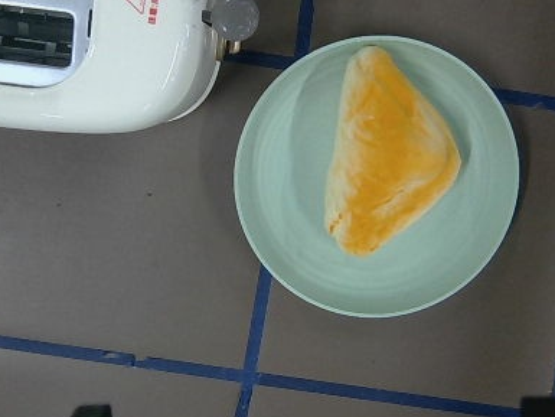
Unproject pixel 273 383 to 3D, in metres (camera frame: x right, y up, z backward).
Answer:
(-0.003, -0.134, -0.520)

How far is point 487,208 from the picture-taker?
1.584 feet

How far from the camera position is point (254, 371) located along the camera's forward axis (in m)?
0.518

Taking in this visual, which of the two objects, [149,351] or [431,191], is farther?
[149,351]

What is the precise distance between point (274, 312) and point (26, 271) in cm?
18.8

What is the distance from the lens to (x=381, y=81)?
43.7cm

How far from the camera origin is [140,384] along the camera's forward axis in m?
0.518

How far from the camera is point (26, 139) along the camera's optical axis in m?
0.477

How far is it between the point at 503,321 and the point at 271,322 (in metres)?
0.176

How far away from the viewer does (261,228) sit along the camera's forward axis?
47.9 cm

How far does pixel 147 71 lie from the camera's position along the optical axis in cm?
31.8

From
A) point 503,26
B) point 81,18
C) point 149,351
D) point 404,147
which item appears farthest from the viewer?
point 149,351

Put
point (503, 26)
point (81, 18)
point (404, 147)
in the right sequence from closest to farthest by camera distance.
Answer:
point (81, 18) < point (404, 147) < point (503, 26)

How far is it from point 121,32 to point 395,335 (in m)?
0.316

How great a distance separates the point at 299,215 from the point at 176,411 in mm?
181

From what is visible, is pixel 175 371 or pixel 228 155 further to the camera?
pixel 175 371

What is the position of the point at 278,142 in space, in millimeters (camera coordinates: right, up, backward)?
(1, 48, -477)

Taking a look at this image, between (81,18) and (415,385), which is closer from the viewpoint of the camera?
(81,18)

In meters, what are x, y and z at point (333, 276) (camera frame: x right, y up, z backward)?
(0.041, -0.050, -0.496)

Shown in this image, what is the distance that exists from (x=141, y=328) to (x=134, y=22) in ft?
0.879

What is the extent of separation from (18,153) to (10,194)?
3.1 centimetres

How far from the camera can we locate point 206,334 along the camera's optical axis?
51.1 cm

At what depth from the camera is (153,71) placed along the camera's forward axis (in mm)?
319
